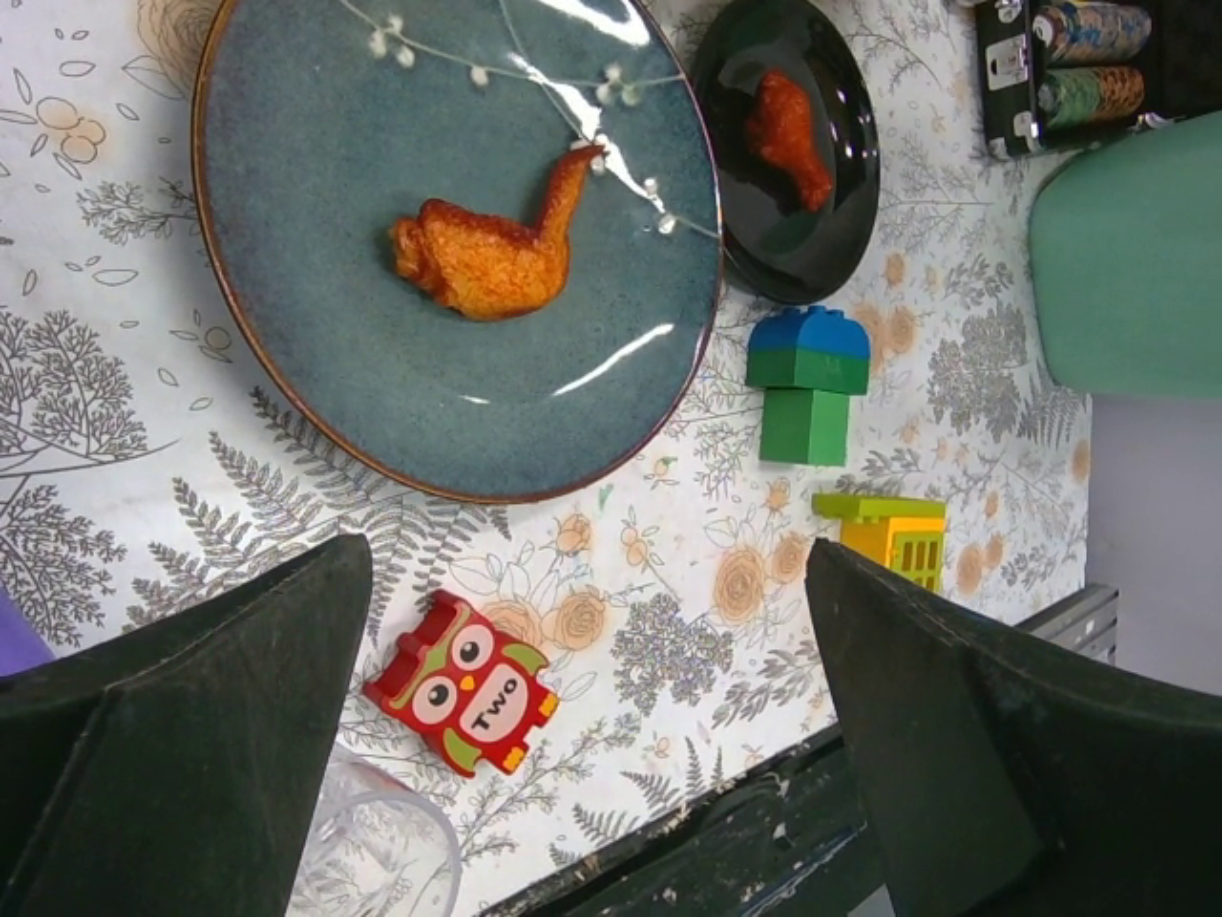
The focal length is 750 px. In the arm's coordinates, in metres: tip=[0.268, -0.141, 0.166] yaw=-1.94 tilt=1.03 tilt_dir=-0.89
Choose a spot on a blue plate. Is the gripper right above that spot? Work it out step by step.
Blue plate: at (346, 113)
Where the gripper would land: (327, 502)
Gap right in the image ~ 0.001 m
Gap up in the image ~ 0.130 m
Image right, in the arm's axes = (cos(yaw), sin(yaw)) = (cos(-1.94), sin(-1.94)) = (-0.361, -0.933)
Image up, in the arm's axes = (-sin(yaw), cos(yaw)) = (0.933, -0.361)
Move = gap right * image right + gap up * image up = 0.001 * (-0.361, -0.933) + 0.130 * (0.933, -0.361) = (0.121, -0.048) m
Target = tip + move = (0.268, -0.141) + (0.121, -0.048) = (0.389, -0.189) m
Length of the move = sqrt(0.121**2 + (-0.048)**2) = 0.130 m
Lined up (within 0.02 m)? 0.130 >= 0.02, so no
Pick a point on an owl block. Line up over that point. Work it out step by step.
Owl block: at (461, 682)
Where the gripper would land: (327, 502)
Gap right in the image ~ 0.043 m
Gap up in the image ~ -0.069 m
Image right, in the arm's axes = (cos(yaw), sin(yaw)) = (cos(-1.94), sin(-1.94)) = (-0.361, -0.933)
Image up, in the arm's axes = (-sin(yaw), cos(yaw)) = (0.933, -0.361)
Move = gap right * image right + gap up * image up = 0.043 * (-0.361, -0.933) + (-0.069) * (0.933, -0.361) = (-0.080, -0.015) m
Target = tip + move = (0.268, -0.141) + (-0.080, -0.015) = (0.188, -0.156) m
Length of the move = sqrt((-0.080)**2 + (-0.015)**2) = 0.081 m
Lined up to begin with (within 0.02 m)? 0.081 >= 0.02, so no
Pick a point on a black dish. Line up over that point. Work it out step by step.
Black dish: at (795, 253)
Where the gripper would land: (327, 502)
Gap right in the image ~ 0.238 m
Gap up in the image ~ 0.120 m
Image right, in the arm's axes = (cos(yaw), sin(yaw)) = (cos(-1.94), sin(-1.94)) = (-0.361, -0.933)
Image up, in the arm's axes = (-sin(yaw), cos(yaw)) = (0.933, -0.361)
Move = gap right * image right + gap up * image up = 0.238 * (-0.361, -0.933) + 0.120 * (0.933, -0.361) = (0.026, -0.265) m
Target = tip + move = (0.268, -0.141) + (0.026, -0.265) = (0.294, -0.406) m
Length of the move = sqrt(0.026**2 + (-0.265)**2) = 0.266 m
Lined up to begin with (within 0.02 m)? 0.266 >= 0.02, so no
